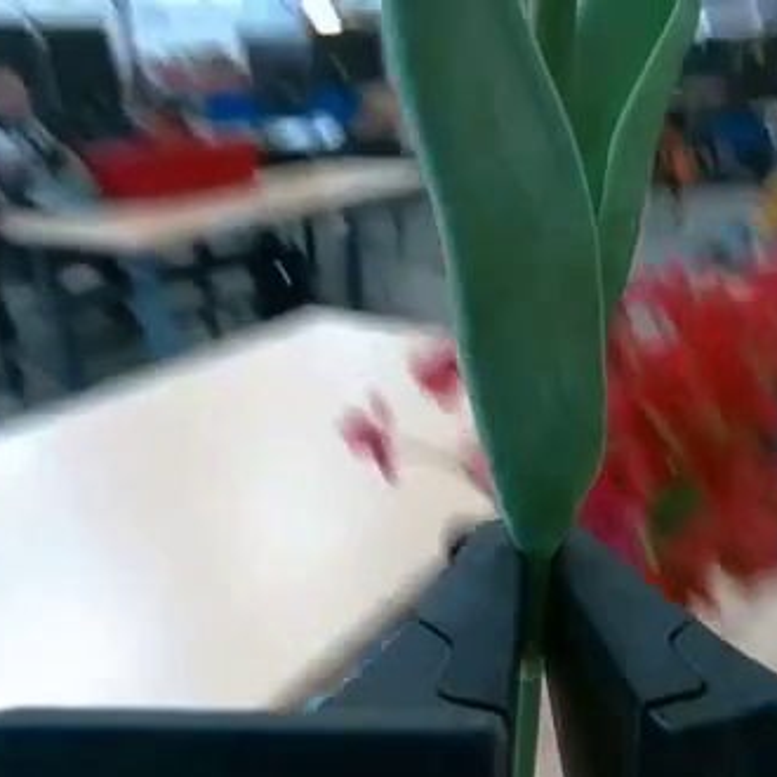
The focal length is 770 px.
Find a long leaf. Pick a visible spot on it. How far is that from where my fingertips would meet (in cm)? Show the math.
Where the fingertips would meet: at (532, 563), depth ≈ 11.0 cm
Long leaf: at (486, 116), depth ≈ 8.7 cm
Ahead = object depth − fingertip depth = 8.7 − 11.0 = -2.3 cm
Right of the fingertips ≈ -0.7 cm
Down from the fingertips ≈ -5.5 cm
Total distance = √(ahead² + right² + down²) = √((-2.3)² + (-0.7)² + (-5.5)²) = 6.0 cm
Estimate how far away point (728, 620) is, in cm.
64.6
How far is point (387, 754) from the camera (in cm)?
3.4
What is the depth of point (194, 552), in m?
0.785
